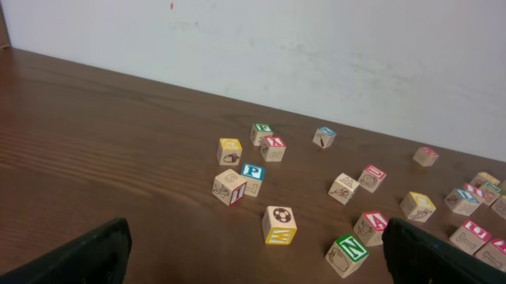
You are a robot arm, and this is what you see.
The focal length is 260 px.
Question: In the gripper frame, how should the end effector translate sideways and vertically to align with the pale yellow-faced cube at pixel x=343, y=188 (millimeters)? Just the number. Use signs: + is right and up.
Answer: [128, -151]

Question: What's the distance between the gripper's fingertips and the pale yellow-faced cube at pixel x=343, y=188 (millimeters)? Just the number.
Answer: 305

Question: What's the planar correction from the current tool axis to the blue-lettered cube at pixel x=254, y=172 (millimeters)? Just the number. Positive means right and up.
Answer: [-1, -115]

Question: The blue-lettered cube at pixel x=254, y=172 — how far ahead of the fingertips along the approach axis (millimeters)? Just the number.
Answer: 220

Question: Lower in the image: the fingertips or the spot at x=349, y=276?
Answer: the spot at x=349, y=276

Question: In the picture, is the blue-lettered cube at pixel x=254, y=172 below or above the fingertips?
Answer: above

